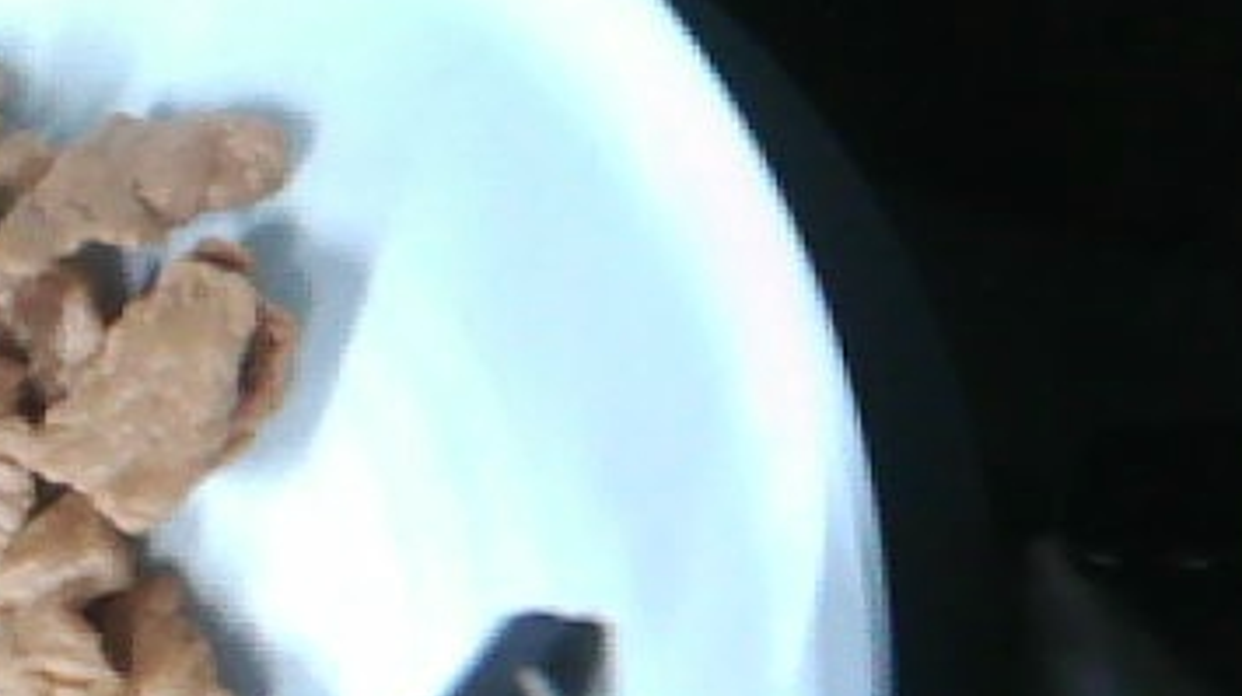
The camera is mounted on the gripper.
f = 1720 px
Measured along its longest side, the meat @ (138, 176) is about 0.029 meters.
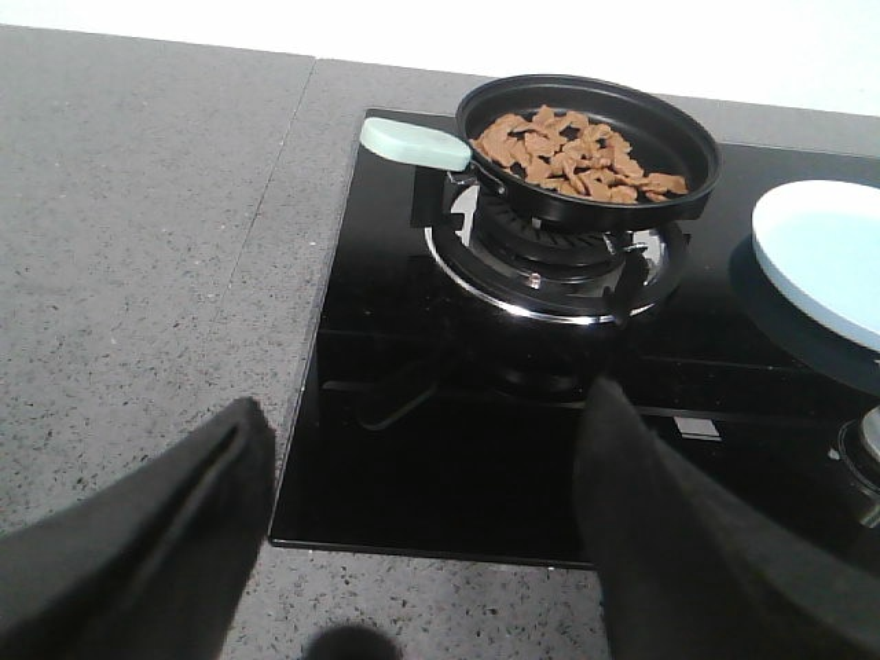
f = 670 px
Measured along its longest side, the pale green handle is about 0.060 meters.
